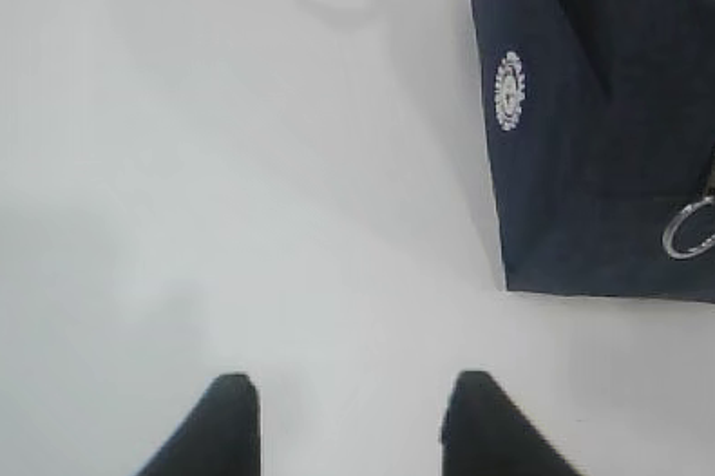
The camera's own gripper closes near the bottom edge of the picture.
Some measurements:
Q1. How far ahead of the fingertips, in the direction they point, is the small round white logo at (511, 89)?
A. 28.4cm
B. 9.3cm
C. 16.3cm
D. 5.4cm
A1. A.

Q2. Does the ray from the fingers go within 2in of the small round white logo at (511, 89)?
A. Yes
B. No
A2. B.

